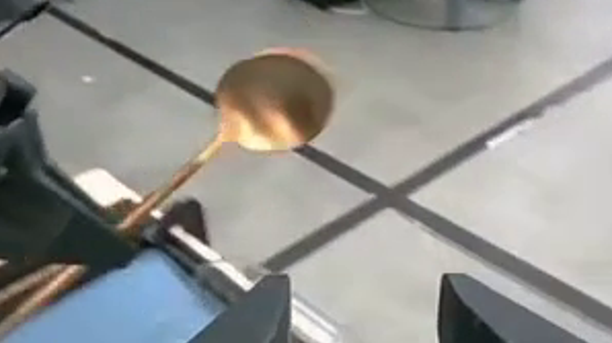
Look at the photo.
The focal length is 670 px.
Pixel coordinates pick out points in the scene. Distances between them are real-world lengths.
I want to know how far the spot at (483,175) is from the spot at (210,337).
The distance is about 7.5 feet.
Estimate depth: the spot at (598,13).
Maybe 11.1 feet.
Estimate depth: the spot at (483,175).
About 7.5 feet.
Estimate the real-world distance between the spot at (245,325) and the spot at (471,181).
My estimate is 7.3 feet.
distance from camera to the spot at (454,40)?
Somewhere near 10.5 feet.
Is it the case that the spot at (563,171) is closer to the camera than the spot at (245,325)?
no
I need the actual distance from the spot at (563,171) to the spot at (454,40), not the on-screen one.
roughly 3.7 feet
